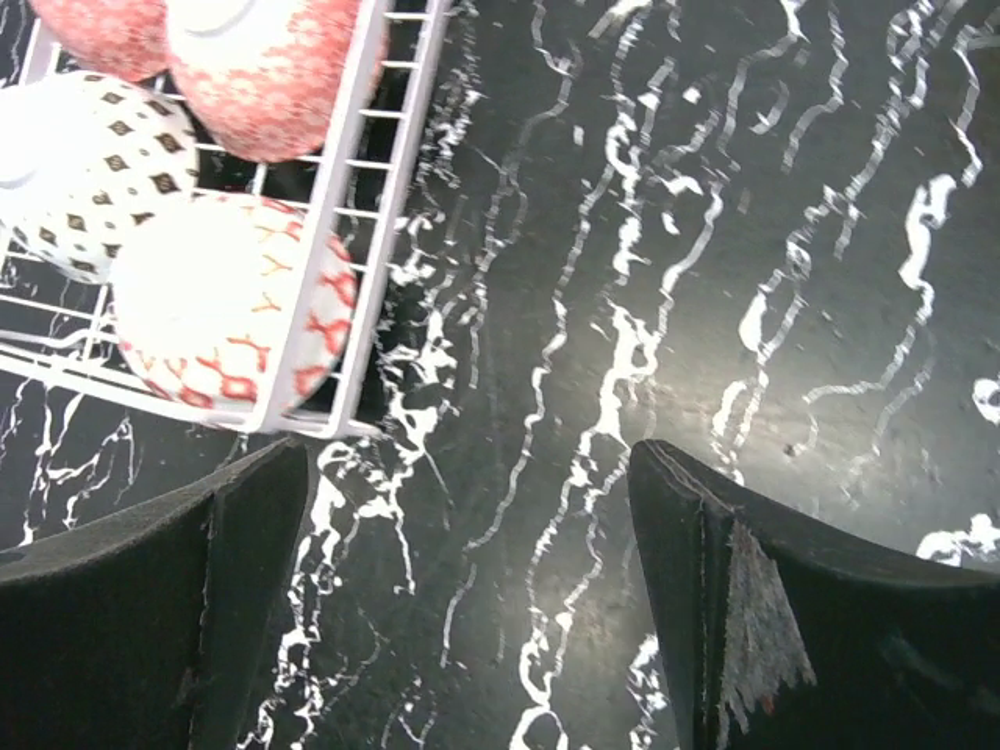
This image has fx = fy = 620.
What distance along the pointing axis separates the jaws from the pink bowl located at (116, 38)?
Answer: 265mm
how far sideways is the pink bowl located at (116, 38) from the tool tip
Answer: left: 190mm
